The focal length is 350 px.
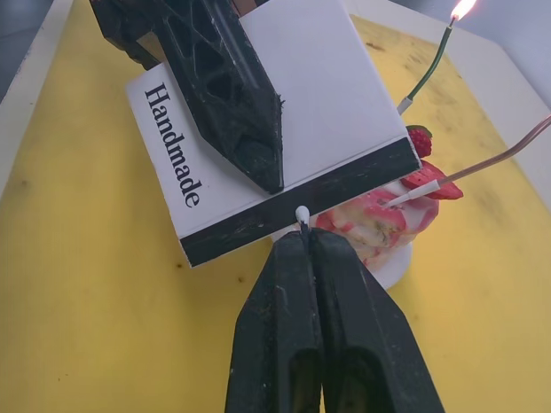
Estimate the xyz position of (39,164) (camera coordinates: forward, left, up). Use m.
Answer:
(0.198, 0.137, 0.024)

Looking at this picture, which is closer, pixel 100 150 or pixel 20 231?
pixel 20 231

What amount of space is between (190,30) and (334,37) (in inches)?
1.74

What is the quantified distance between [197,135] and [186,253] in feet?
0.13

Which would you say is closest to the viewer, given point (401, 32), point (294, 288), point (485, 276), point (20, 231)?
point (294, 288)

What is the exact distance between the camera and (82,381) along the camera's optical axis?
0.15m

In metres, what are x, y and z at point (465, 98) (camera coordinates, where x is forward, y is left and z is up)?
(0.470, -0.264, 0.149)

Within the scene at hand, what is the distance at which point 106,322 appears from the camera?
0.17m

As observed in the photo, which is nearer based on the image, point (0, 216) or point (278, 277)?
point (278, 277)

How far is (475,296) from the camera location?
0.882 feet

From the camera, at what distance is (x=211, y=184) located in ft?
0.37

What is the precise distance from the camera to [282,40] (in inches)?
4.31

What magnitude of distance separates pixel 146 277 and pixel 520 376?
0.875ft

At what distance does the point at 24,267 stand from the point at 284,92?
0.15 metres

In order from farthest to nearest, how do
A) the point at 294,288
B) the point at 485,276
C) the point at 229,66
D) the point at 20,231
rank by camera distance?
the point at 485,276
the point at 20,231
the point at 229,66
the point at 294,288

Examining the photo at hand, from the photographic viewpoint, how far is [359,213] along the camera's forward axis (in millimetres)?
185

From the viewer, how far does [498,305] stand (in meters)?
0.27

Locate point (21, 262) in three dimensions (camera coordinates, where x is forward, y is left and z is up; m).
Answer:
(0.167, 0.125, -0.028)

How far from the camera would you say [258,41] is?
0.364ft

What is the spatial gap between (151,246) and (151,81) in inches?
4.03

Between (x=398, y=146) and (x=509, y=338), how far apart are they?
0.808ft

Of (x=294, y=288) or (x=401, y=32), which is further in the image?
(x=401, y=32)

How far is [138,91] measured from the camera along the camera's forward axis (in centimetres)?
12.2
